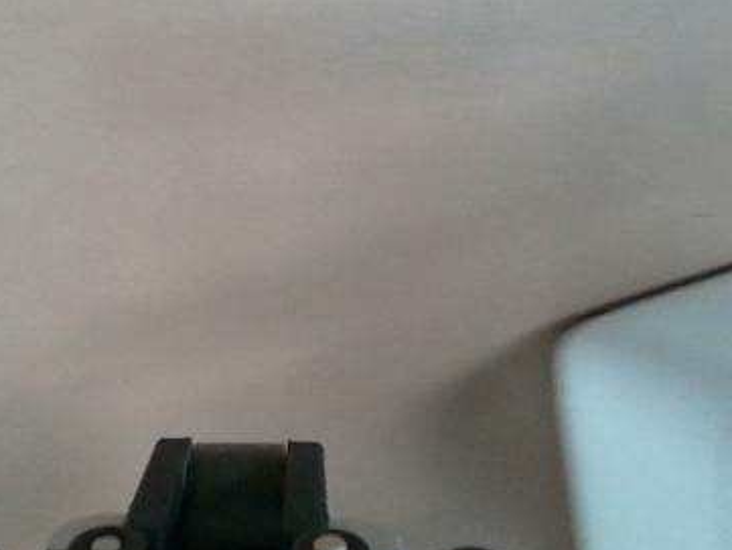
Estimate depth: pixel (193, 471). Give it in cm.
About 15.0 cm from the camera.
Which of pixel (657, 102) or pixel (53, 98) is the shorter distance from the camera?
Pixel (53, 98) is nearer.
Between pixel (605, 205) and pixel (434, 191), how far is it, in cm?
About 7.0 cm apart.
